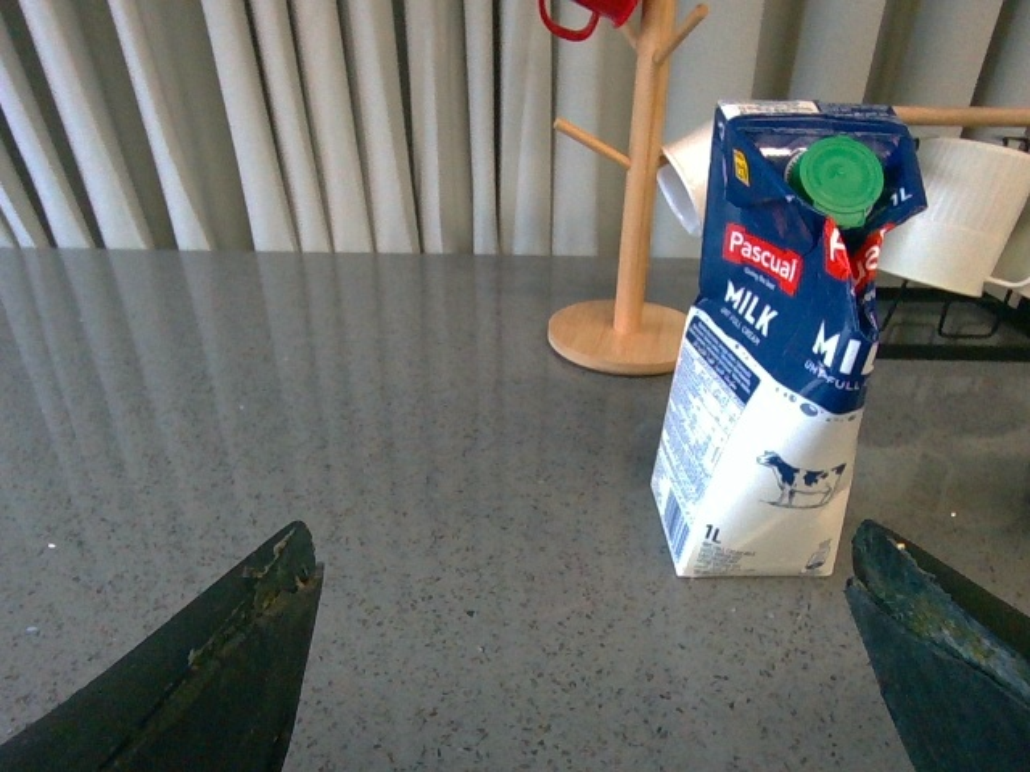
1. Does dragging the carton at <752, 475> leftward take it away from the middle of the image? Return JSON.
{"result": "no"}
2. To get the green screw cap at <839, 176> more centred, should the arm rotate the camera a bit right? Return JSON.
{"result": "yes"}
